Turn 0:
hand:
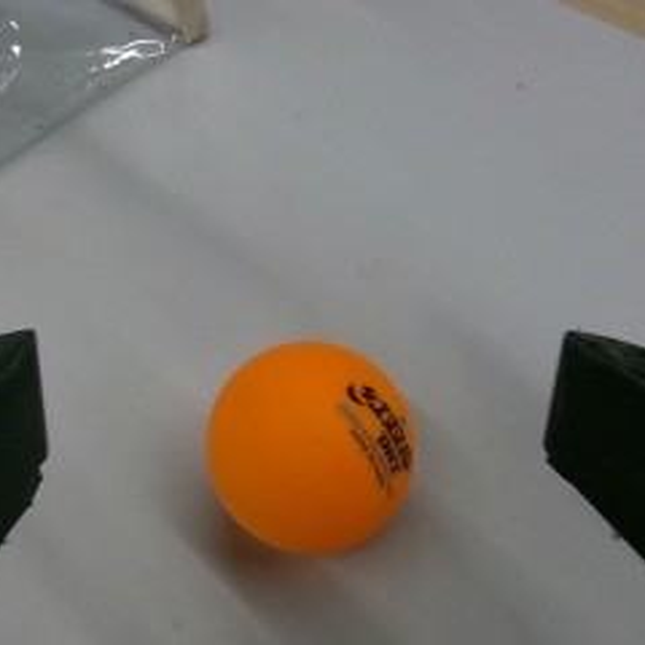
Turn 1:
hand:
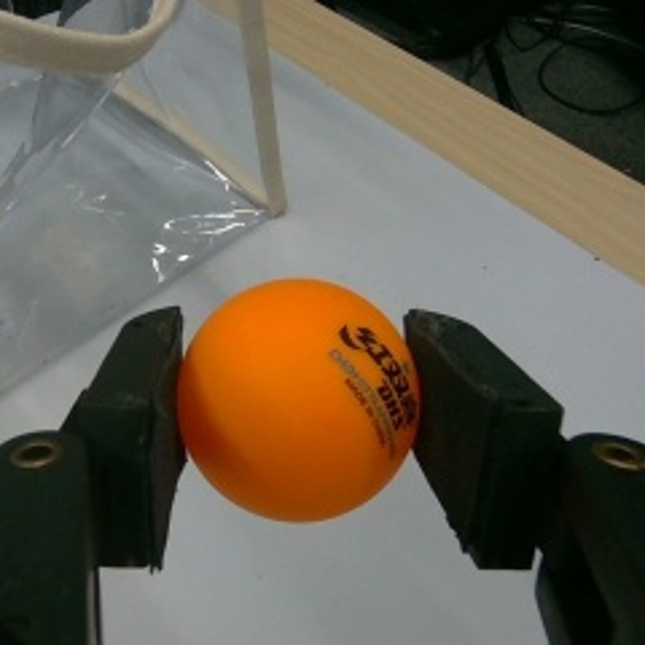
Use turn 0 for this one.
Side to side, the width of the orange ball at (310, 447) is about 0.04 meters.
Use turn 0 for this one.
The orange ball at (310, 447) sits 0.10 meters from the camera.
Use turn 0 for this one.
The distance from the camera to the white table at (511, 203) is 0.17 meters.
